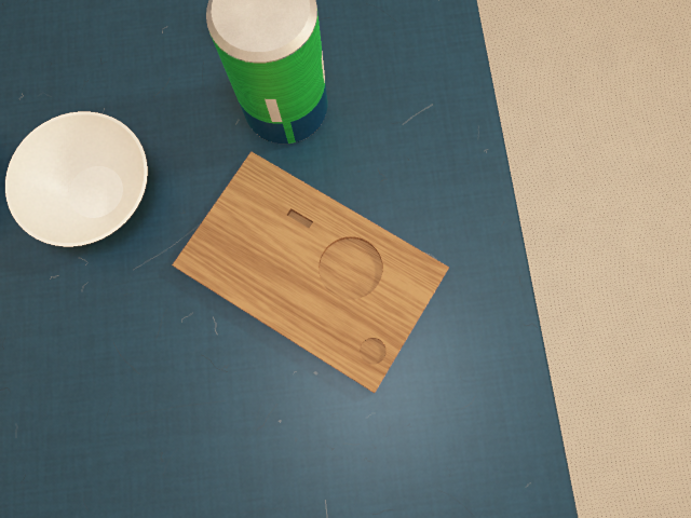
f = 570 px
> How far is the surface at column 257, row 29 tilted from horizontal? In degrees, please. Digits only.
0
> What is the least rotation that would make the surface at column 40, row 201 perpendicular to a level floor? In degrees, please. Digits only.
43
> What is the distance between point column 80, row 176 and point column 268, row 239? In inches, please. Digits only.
6
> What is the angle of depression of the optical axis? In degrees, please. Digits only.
77
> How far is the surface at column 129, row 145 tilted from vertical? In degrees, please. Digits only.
39
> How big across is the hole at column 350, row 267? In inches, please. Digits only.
2
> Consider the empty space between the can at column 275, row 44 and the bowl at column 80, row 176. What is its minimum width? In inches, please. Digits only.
3
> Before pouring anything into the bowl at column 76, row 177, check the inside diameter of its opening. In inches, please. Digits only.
4
